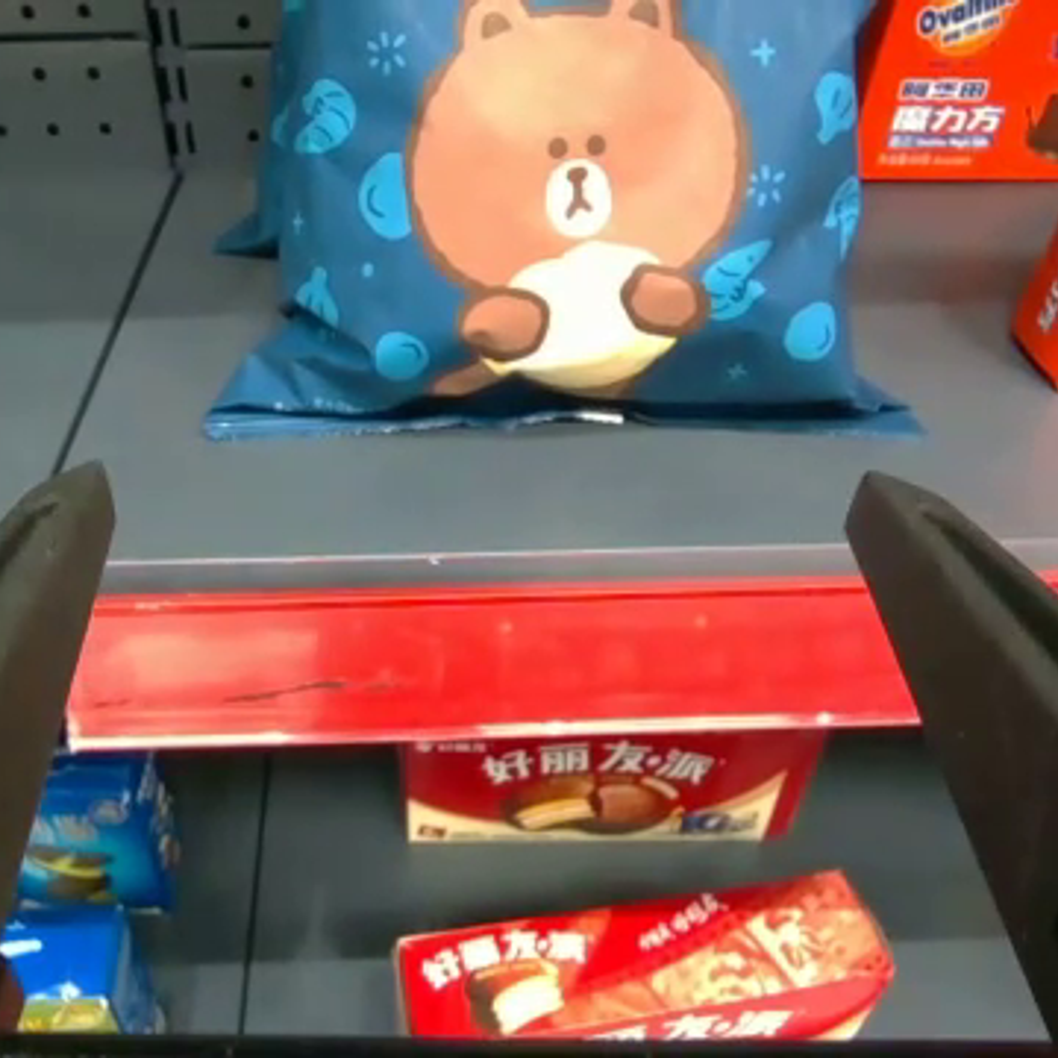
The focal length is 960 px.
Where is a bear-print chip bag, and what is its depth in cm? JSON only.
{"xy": [571, 201], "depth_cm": 24.6}
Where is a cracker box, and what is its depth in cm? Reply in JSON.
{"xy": [753, 965], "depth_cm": 47.7}
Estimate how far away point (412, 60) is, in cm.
23.6
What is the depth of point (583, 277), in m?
0.253
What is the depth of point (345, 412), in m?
0.286
